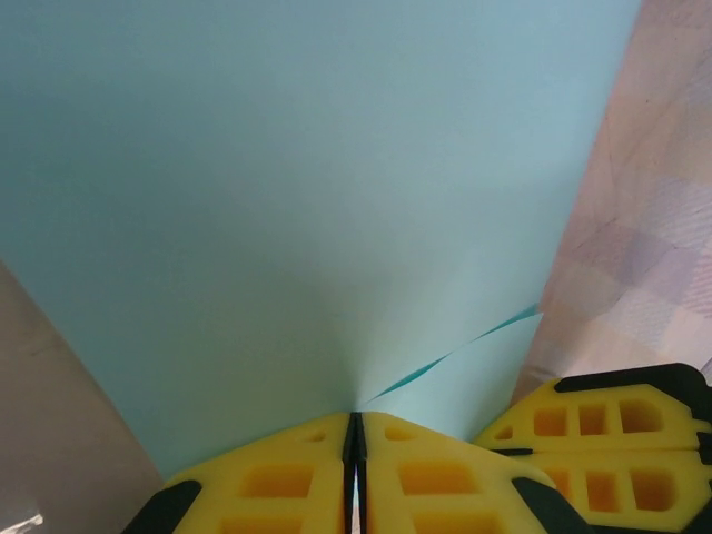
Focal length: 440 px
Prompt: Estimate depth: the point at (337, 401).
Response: 8.4 centimeters

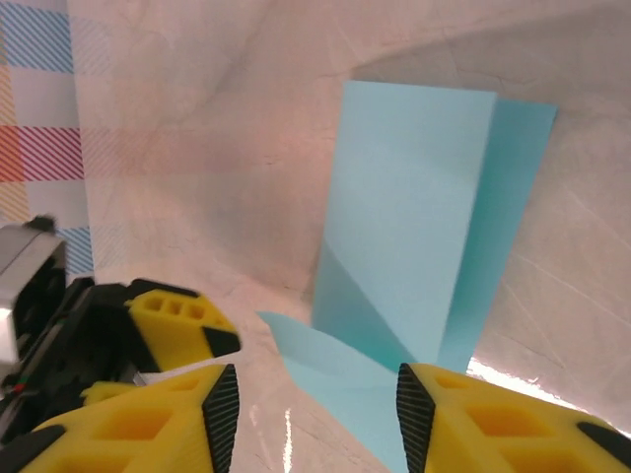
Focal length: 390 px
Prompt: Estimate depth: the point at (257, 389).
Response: 30.1 centimeters

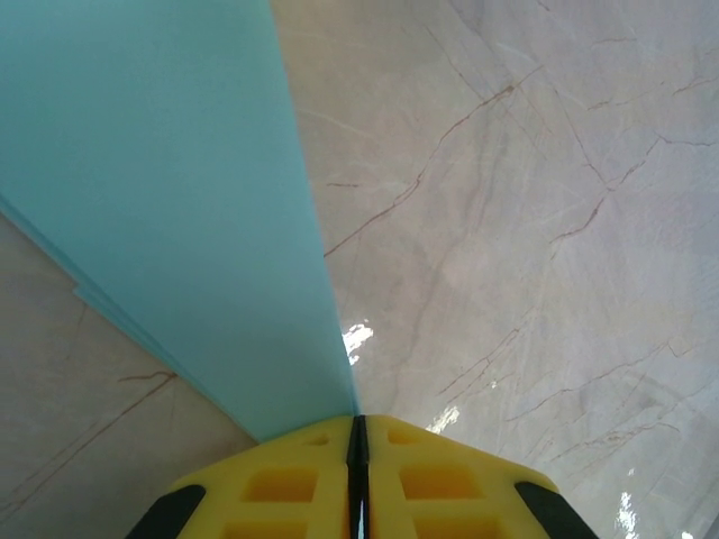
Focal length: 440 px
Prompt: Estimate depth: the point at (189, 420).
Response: 7.4 centimeters

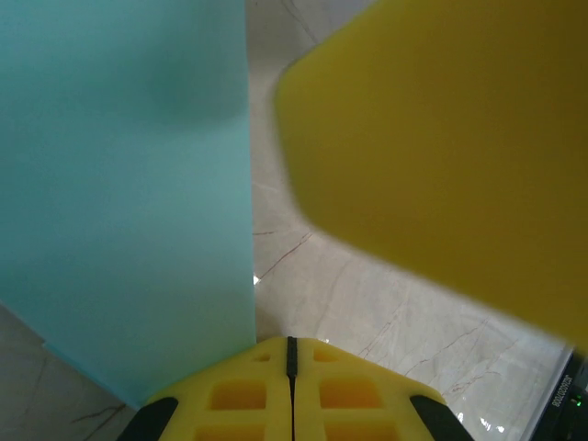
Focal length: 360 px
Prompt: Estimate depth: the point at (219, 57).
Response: 7.0 centimeters

